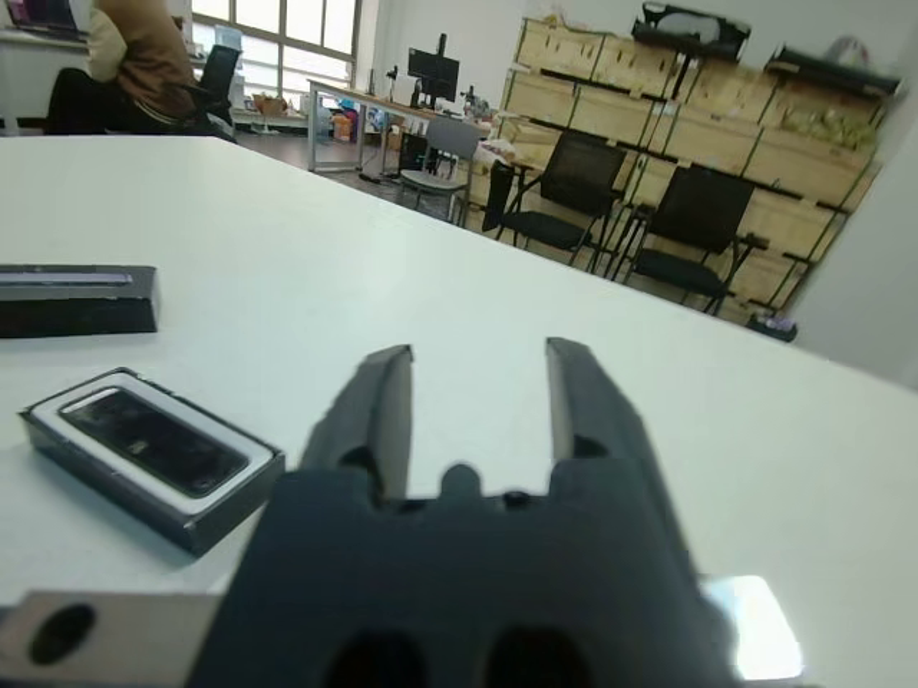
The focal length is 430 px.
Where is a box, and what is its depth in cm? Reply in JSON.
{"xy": [195, 522], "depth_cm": 15.8}
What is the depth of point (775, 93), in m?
2.210
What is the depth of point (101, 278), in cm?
27.3
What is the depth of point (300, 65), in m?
4.294
